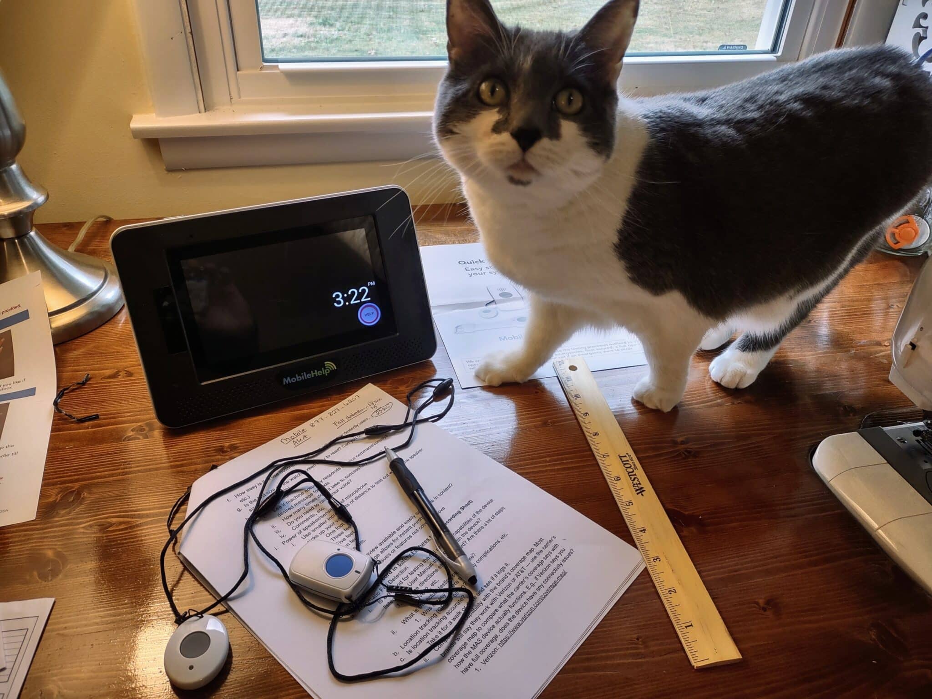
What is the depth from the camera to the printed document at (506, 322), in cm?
95.8
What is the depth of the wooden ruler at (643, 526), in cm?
60.9
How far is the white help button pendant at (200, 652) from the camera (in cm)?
48.3
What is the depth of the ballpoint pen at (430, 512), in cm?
60.3
